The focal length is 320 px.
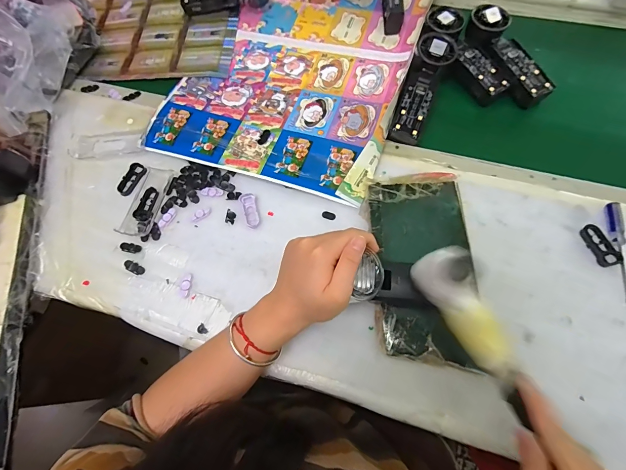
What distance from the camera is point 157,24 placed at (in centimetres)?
61.2

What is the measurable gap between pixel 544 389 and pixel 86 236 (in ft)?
1.884

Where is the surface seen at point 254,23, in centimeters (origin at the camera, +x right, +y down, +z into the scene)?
(-11.1, -39.5, 60.3)

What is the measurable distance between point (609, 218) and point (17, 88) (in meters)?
0.792

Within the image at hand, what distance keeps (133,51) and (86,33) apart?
82mm

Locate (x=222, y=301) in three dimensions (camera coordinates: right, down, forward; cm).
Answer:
(-11.0, 8.0, 38.5)

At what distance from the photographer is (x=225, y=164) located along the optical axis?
452mm

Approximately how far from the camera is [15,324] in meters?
0.373

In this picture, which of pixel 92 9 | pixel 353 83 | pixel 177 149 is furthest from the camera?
pixel 92 9

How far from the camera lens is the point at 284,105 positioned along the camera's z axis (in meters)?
0.509

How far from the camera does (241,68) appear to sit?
0.555 meters

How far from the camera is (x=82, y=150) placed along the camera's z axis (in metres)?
0.468

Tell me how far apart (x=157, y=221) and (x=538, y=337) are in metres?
0.476

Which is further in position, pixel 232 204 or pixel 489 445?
pixel 232 204

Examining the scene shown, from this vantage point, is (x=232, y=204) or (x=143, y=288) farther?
(x=232, y=204)

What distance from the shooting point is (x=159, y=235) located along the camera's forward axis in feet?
1.377

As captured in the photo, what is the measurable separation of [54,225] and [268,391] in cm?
40.9

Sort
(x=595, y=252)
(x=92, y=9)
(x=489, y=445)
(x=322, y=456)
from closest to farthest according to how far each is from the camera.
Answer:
(x=322, y=456) → (x=489, y=445) → (x=595, y=252) → (x=92, y=9)

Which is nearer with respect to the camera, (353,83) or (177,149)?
(177,149)

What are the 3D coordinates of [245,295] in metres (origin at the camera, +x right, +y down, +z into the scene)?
(-0.082, 0.072, 0.385)

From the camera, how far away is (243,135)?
47.7cm

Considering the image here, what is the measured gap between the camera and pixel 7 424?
1.090 ft

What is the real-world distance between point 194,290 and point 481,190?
1.284 ft
